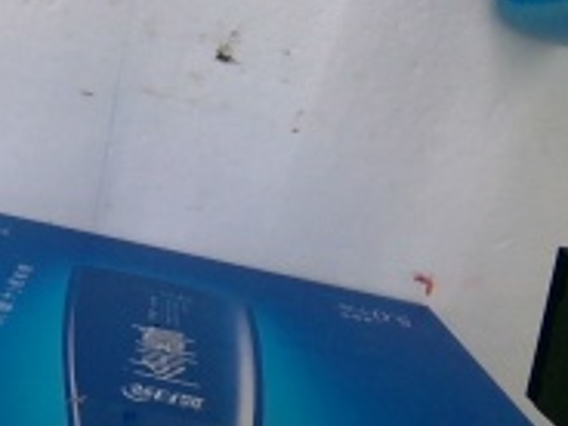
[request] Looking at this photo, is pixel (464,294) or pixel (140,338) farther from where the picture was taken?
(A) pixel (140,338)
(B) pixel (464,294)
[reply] B
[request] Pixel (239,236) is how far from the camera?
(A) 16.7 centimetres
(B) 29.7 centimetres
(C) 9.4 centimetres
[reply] B
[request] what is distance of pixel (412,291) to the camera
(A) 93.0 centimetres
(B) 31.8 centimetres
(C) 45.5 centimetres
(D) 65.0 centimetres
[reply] B
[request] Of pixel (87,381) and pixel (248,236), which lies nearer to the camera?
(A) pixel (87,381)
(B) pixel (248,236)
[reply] A
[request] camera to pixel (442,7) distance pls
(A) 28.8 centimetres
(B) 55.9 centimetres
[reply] A
